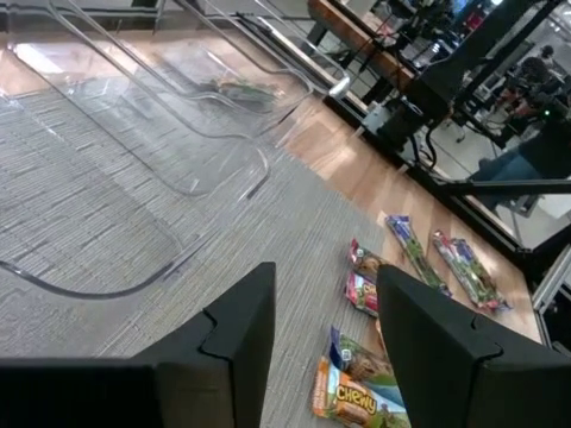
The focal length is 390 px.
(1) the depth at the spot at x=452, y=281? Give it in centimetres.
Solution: The spot at x=452, y=281 sits about 52.1 centimetres away.
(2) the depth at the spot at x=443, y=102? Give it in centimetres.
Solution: The spot at x=443, y=102 sits about 65.1 centimetres away.
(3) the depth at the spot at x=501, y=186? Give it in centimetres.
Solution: The spot at x=501, y=186 sits about 67.2 centimetres away.
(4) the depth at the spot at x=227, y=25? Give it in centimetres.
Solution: The spot at x=227, y=25 sits about 70.9 centimetres away.
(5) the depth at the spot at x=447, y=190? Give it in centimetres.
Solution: The spot at x=447, y=190 sits about 71.1 centimetres away.
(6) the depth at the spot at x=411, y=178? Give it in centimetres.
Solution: The spot at x=411, y=178 sits about 70.7 centimetres away.
